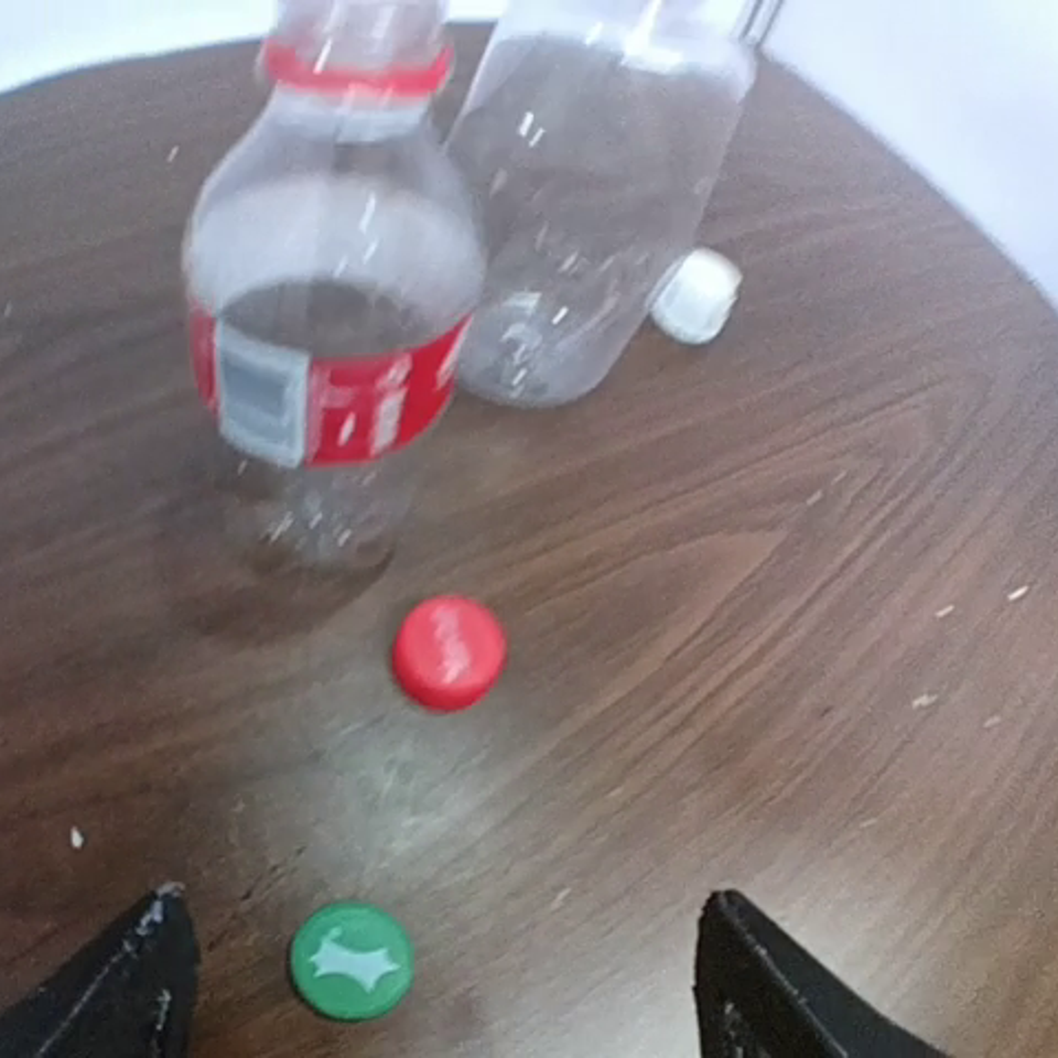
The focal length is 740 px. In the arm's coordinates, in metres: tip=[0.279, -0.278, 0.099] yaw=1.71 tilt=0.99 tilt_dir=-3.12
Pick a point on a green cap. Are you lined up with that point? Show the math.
Green cap: at (353, 957)
Where the gripper would land if lowered vertically: (388, 944)
Offset right in the picture ≈ -0.008 m
Offset up in the picture ≈ -0.004 m
Picture right, in the arm's axes = (cos(yaw), sin(yaw)) = (cos(1.71), sin(1.71)) = (-0.139, 0.990)
Picture up, in the arm's axes = (-sin(yaw), cos(yaw)) = (-0.990, -0.139)
Move = offset right × picture right + offset up × picture up = -0.008 × (-0.139, 0.990) + (-0.004) × (-0.990, -0.139) = (0.005, -0.007) m
Goal = tip + move = (0.279, -0.278) + (0.005, -0.007) = (0.284, -0.285) m
Length of the move = √(0.005² + (-0.007)²) = 0.009 m
Lined up (within 0.02 m)? 0.009 < 0.02, so yes
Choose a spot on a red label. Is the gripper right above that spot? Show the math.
Red label: at (366, 406)
Where the gripper would land if lowered vertically: (388, 944)
Offset right in the picture ≈ -0.015 m
Offset up in the picture ≈ 0.094 m
Picture right, in the arm's axes = (cos(yaw), sin(yaw)) = (cos(1.71), sin(1.71)) = (-0.139, 0.990)
Picture up, in the arm's axes = (-sin(yaw), cos(yaw)) = (-0.990, -0.139)
Move = offset right × picture right + offset up × picture up = -0.015 × (-0.139, 0.990) + 0.094 × (-0.990, -0.139) = (-0.091, -0.028) m
Goal = tip + move = (0.279, -0.278) + (-0.091, -0.028) = (0.188, -0.306) m
Length of the move = √((-0.091)² + (-0.028)²) = 0.095 m
Lined up (within 0.02 m)? 0.095 ≥ 0.02, so no
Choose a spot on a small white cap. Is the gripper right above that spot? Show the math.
Small white cap: at (695, 296)
Where the gripper would land if lowered vertically: (388, 944)
Offset right in the picture ≈ 0.120 m
Offset up in the picture ≈ 0.243 m
Picture right, in the arm's axes = (cos(yaw), sin(yaw)) = (cos(1.71), sin(1.71)) = (-0.139, 0.990)
Picture up, in the arm's axes = (-sin(yaw), cos(yaw)) = (-0.990, -0.139)
Move = offset right × picture right + offset up × picture up = 0.120 × (-0.139, 0.990) + 0.243 × (-0.990, -0.139) = (-0.257, 0.085) m
Goal = tip + move = (0.279, -0.278) + (-0.257, 0.085) = (0.022, -0.193) m
Length of the move = √((-0.257)² + 0.085²) = 0.271 m
Lined up (within 0.02 m)? 0.271 ≥ 0.02, so no
